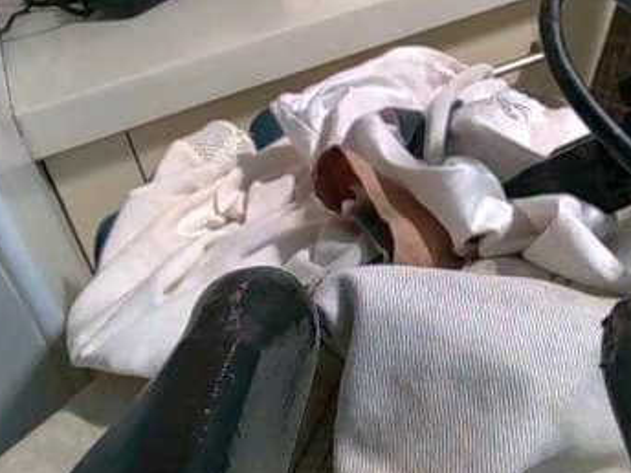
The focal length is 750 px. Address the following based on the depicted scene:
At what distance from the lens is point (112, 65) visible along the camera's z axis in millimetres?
658

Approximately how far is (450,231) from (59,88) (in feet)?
1.546

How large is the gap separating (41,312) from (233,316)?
0.891 ft

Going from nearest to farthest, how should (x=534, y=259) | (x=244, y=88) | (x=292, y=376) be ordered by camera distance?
(x=292, y=376) → (x=534, y=259) → (x=244, y=88)

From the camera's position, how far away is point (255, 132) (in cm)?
44.8

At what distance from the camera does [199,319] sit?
0.087m

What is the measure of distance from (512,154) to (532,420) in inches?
5.97

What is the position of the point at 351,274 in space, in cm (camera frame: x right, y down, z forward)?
(0.9, 0.9, 17.4)

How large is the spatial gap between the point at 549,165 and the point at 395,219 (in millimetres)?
60

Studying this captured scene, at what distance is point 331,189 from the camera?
286 mm

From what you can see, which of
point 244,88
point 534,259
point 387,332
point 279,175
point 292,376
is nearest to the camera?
point 292,376

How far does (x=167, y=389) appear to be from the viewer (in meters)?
0.072

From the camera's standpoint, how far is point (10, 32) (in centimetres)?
76.3

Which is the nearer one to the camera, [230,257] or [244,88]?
[230,257]

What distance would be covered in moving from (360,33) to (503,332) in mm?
568

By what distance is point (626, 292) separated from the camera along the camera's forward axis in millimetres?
224

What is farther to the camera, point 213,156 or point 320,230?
point 213,156

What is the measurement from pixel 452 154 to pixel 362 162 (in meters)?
0.053

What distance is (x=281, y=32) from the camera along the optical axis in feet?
2.184

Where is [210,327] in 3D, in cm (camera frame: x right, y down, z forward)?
(-1.1, 1.0, 8.2)

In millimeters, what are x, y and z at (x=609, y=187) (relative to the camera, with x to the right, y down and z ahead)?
(102, -17, 251)

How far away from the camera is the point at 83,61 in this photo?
2.217 ft

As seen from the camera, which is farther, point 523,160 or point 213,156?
point 213,156
